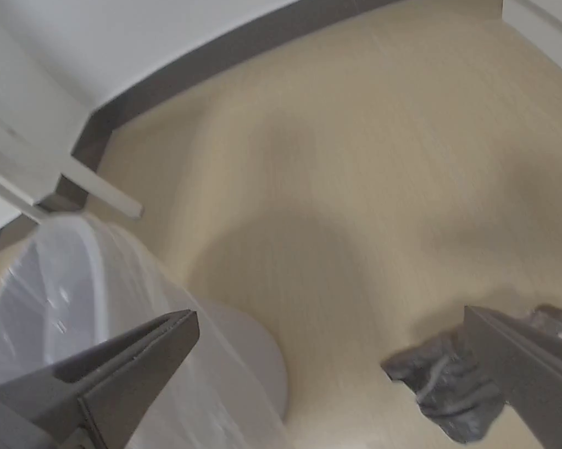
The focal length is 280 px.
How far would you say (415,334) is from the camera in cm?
27.2

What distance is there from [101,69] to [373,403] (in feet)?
2.941

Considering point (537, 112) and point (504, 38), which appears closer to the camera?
point (537, 112)

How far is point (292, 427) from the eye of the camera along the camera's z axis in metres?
0.291

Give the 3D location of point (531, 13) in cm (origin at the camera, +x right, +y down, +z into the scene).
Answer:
(41.3, -33.9, 27.4)

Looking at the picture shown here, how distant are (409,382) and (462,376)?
44mm

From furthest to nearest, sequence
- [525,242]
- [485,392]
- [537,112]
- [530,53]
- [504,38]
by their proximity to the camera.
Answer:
[504,38] > [530,53] > [537,112] > [525,242] > [485,392]

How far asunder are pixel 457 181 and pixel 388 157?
0.102 metres

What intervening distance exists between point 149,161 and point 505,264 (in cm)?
69.5

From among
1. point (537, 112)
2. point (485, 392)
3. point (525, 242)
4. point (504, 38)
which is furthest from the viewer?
point (504, 38)

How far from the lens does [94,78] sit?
2.136 feet

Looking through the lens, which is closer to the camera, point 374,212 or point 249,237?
point 374,212

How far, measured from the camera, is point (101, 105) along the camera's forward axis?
726mm

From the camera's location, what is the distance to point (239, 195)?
0.462 meters

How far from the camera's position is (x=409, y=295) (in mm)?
291

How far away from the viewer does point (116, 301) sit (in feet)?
0.458

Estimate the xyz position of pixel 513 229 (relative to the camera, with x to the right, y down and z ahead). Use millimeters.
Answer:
(258, 15, 257)

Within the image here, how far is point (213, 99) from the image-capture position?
2.074 feet

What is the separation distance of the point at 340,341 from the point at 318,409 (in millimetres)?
79

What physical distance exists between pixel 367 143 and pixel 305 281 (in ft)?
0.707

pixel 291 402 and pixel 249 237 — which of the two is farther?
pixel 249 237

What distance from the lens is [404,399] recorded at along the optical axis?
0.252 m

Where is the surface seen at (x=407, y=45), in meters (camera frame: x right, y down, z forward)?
(0.239, -0.340, 0.441)
